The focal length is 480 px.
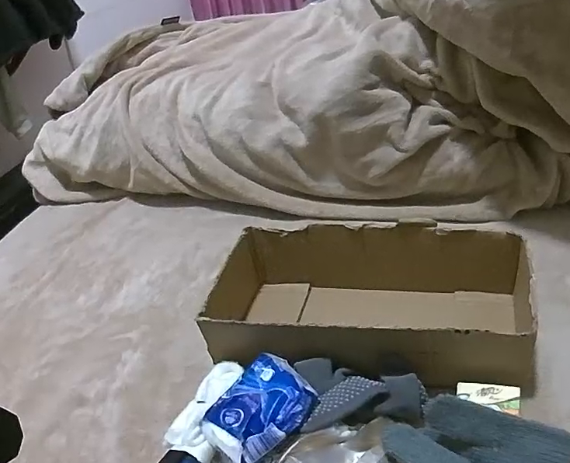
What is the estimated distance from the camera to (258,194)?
61.4cm

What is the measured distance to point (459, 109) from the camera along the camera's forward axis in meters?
0.52

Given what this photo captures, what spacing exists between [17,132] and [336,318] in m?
1.74

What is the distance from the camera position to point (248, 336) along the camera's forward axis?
0.35 m

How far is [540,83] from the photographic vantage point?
15.47 inches

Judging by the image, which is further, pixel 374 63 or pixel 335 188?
pixel 335 188

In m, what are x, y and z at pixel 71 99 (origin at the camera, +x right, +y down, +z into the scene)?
(-0.437, -0.273, 0.870)

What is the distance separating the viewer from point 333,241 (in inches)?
16.94

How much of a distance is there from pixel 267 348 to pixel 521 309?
19.9 cm

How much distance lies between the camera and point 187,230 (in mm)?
637

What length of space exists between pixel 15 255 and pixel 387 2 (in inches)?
27.53

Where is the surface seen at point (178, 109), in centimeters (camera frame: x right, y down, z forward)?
(-16.2, -18.0, 68.1)

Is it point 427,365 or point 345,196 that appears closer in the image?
point 427,365

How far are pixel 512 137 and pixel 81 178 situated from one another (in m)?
0.71

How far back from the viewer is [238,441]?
11.22 inches

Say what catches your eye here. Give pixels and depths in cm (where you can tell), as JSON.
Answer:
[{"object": "small green card", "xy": [488, 393]}, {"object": "blue tissue pack", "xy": [258, 399], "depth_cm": 30.4}]

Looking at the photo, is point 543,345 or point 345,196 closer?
point 543,345

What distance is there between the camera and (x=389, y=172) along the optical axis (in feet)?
1.73
